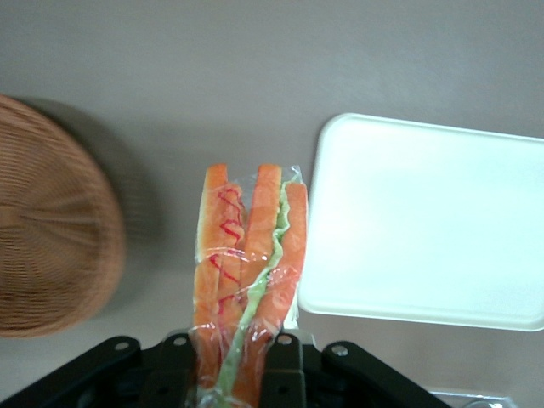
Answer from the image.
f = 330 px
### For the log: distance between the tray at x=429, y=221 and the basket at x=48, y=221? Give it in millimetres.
478 mm

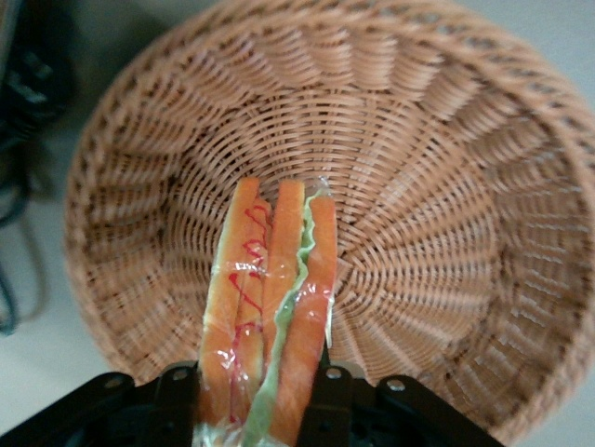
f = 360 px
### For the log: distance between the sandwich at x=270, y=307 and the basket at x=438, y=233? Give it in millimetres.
130 mm

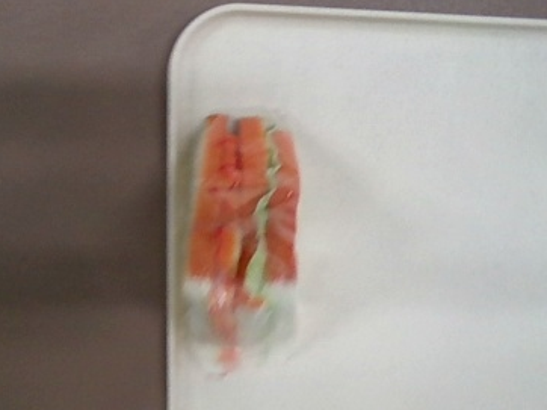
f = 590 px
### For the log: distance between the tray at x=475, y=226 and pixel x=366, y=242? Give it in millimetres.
62 mm

